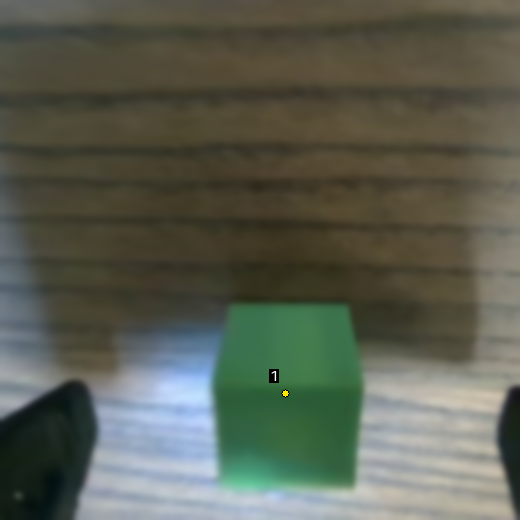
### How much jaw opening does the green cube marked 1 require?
~25 millimetres

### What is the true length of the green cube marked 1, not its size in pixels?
~36 millimetres

